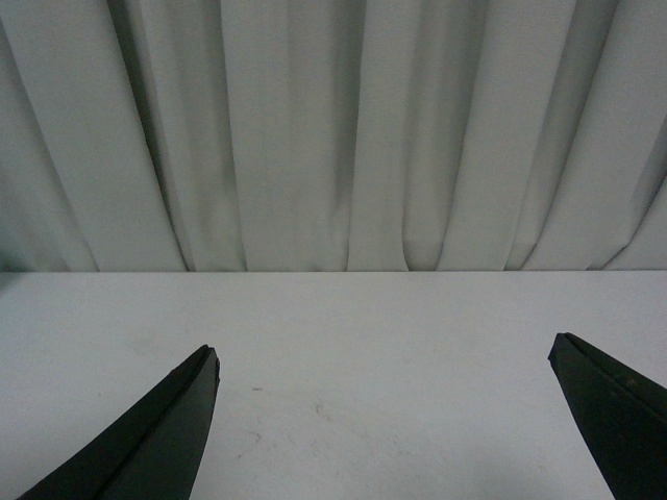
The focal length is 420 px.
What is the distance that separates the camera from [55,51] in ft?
1.37

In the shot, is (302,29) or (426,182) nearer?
(302,29)

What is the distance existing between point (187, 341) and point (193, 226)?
0.512 ft

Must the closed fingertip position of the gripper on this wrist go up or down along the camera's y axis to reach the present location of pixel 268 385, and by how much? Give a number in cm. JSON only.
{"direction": "down", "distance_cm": 11.1}

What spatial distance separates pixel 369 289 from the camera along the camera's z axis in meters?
0.57

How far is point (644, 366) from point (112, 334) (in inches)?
23.85

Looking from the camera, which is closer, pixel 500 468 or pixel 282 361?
pixel 500 468

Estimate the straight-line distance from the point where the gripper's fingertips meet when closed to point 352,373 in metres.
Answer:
0.35

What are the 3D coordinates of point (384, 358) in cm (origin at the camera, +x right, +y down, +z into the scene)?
(5.5, 11.4, 45.6)

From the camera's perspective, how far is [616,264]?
1.948 ft

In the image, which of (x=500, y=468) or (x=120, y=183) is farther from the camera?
(x=120, y=183)

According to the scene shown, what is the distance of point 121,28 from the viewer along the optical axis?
42.8cm

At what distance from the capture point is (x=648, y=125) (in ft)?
1.48

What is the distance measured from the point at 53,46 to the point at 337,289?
416mm

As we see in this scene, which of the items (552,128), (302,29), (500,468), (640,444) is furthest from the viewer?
(552,128)

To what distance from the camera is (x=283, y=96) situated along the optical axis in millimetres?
444

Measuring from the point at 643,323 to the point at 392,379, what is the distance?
329 mm

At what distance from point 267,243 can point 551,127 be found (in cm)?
38.0

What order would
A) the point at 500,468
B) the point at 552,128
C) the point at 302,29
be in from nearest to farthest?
the point at 500,468
the point at 302,29
the point at 552,128

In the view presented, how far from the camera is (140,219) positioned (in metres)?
0.55

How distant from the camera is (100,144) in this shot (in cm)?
47.9

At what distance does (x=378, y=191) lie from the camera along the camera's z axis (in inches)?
19.95

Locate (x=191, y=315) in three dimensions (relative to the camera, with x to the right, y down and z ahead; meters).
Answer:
(-0.181, 0.076, 0.525)

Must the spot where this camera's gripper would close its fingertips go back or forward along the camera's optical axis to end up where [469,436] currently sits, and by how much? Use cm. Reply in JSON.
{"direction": "forward", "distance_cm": 26.8}

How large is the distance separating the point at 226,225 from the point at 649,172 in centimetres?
53.8

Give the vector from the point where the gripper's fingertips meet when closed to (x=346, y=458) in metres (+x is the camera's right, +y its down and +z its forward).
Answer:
(0.003, 0.151, 0.251)

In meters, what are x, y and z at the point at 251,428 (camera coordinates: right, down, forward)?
(-0.075, 0.159, 0.379)
